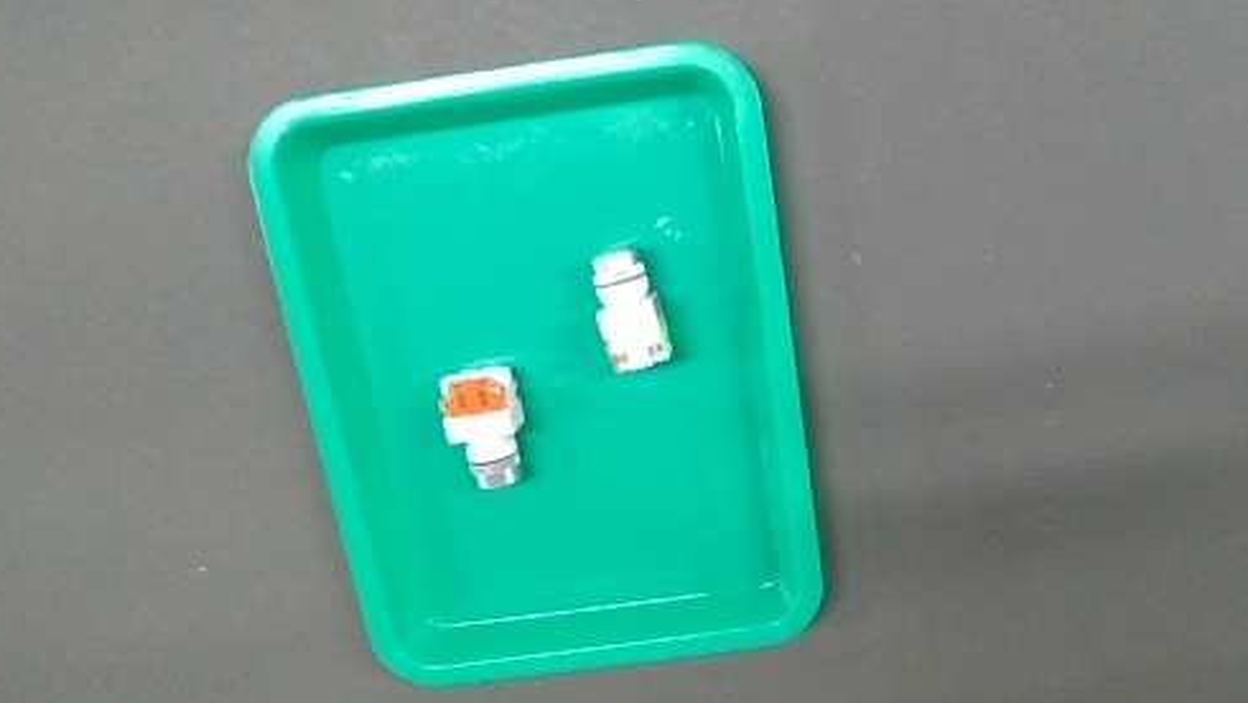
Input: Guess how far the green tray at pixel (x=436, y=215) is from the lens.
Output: 21.0 inches
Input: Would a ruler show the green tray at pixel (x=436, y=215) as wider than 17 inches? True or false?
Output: False
